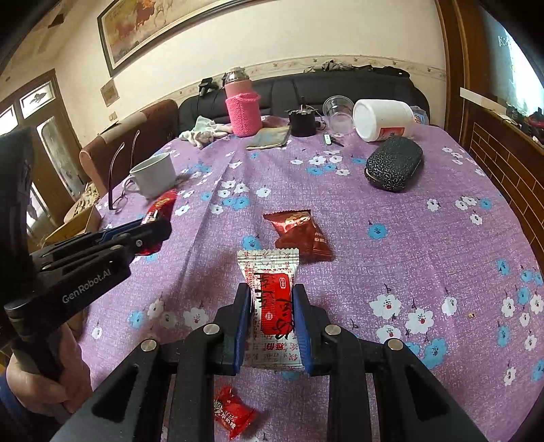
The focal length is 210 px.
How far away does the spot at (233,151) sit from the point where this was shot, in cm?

The camera is 43.6 centimetres from the spot at (233,151).

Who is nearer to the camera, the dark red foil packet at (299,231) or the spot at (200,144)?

Looks like the dark red foil packet at (299,231).

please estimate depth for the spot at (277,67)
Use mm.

About 1204 millimetres from the camera.

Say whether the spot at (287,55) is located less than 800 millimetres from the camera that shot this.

no

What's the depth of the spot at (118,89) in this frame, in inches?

Looks like 57.0 inches.

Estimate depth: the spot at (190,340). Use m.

0.069 metres.

